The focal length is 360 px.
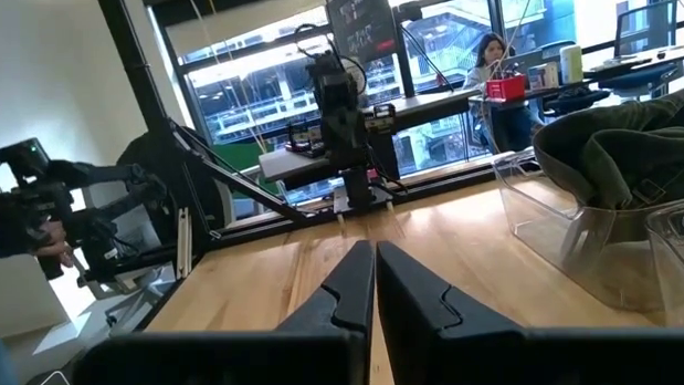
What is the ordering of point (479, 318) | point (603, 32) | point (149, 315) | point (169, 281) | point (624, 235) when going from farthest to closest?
point (603, 32) → point (169, 281) → point (149, 315) → point (624, 235) → point (479, 318)

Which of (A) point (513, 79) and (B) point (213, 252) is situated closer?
(B) point (213, 252)

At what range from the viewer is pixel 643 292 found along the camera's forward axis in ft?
1.038

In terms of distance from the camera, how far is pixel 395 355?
8.5 centimetres

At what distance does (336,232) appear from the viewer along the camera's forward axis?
71.4 centimetres

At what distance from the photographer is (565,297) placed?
14.60 inches

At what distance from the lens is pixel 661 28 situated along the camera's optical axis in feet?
11.129

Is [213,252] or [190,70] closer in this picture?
[213,252]

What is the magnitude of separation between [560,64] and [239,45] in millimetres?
2908

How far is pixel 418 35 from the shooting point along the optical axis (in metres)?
3.669

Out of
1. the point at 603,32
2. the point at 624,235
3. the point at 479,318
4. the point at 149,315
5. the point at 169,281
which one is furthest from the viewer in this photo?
the point at 603,32

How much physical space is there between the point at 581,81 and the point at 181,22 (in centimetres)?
361.7

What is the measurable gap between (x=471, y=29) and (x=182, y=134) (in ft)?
11.857

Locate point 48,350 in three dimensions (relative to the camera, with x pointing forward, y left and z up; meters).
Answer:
(2.540, 2.101, -1.126)

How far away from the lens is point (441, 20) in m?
3.616

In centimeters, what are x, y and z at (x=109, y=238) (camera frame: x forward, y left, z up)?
(81.7, 53.2, -10.5)

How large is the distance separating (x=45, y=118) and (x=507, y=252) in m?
3.356

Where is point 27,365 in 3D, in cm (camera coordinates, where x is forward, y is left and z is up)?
(240.1, 212.3, -116.6)

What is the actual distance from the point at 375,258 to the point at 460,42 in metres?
4.040

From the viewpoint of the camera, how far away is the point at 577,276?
37.6 centimetres

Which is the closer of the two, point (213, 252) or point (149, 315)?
point (149, 315)

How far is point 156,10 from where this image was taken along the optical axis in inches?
139.74

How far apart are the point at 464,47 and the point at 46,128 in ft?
12.257
